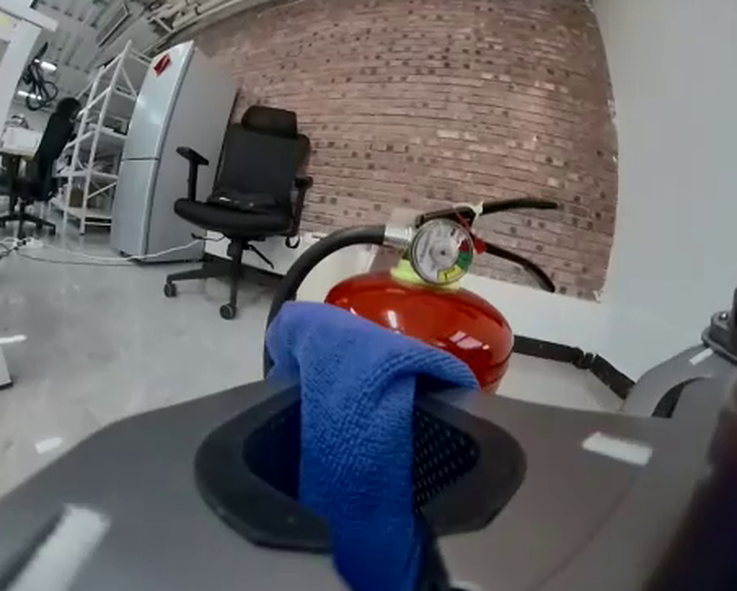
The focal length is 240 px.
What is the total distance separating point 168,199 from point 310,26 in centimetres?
168.3

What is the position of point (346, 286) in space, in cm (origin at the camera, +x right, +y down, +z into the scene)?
(-1.4, -0.5, 15.4)

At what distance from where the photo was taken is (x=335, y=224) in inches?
55.27

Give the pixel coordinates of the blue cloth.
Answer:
(356, 400)

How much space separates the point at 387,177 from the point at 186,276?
1174 millimetres

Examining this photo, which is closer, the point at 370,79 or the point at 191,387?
the point at 191,387

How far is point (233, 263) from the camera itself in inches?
42.81

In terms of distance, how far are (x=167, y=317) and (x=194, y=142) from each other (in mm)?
1259

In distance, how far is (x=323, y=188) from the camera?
1.381m

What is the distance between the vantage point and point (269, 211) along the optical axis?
0.992 meters

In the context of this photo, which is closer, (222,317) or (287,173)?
(222,317)

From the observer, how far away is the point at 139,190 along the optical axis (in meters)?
1.060

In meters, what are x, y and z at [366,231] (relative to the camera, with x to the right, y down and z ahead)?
(-0.001, -0.041, 0.153)

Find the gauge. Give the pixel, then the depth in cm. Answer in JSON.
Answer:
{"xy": [441, 252], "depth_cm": 13.2}

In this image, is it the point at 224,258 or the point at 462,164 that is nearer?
the point at 462,164

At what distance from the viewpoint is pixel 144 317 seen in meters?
0.713

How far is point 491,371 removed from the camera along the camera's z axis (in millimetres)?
126

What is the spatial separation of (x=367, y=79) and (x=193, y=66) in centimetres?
116.9

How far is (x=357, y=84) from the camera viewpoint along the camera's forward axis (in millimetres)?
1189
